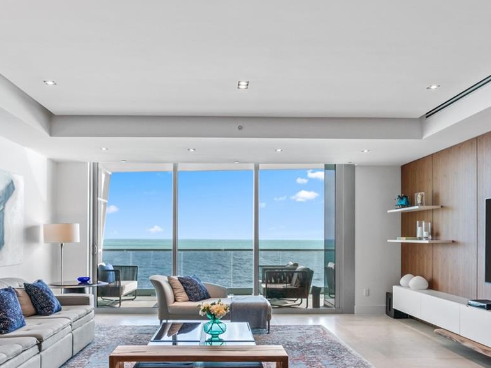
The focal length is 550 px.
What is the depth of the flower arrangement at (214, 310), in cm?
448.0
